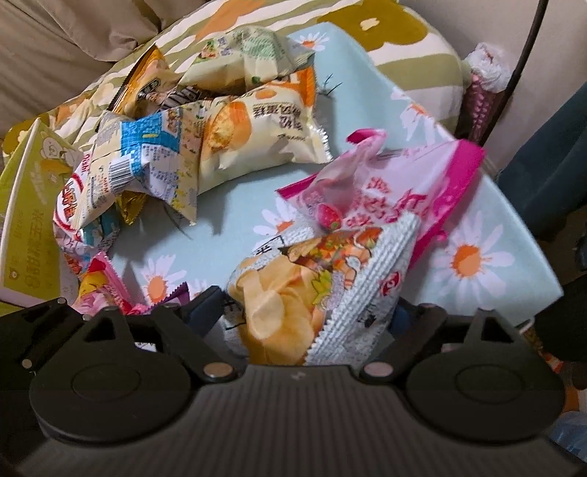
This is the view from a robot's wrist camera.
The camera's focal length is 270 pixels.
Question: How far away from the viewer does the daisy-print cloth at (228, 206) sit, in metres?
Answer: 0.228 meters

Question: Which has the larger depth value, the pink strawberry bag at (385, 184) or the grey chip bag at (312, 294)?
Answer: the pink strawberry bag

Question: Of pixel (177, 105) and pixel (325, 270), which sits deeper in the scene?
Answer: pixel (177, 105)

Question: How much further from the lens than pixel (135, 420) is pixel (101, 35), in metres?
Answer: 0.745 meters

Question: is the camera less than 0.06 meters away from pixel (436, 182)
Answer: no

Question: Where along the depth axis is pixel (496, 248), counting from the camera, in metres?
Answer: 0.118 meters

